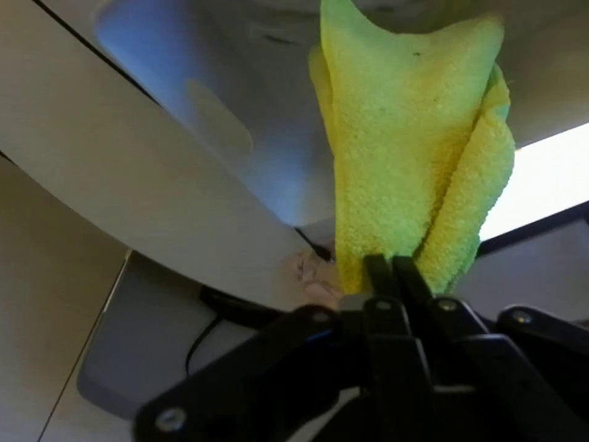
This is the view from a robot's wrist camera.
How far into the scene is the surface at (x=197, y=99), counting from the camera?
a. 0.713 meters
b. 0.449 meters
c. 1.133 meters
b. 0.449 meters

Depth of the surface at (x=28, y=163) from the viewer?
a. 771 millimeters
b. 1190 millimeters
a. 771 millimeters

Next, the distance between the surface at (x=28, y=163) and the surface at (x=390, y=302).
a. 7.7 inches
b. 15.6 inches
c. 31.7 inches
c. 31.7 inches

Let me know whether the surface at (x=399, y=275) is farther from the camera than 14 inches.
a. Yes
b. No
b. No

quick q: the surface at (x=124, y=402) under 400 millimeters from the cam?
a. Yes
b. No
b. No

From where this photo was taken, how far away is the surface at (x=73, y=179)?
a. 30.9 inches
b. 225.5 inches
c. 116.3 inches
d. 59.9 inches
a. 30.9 inches

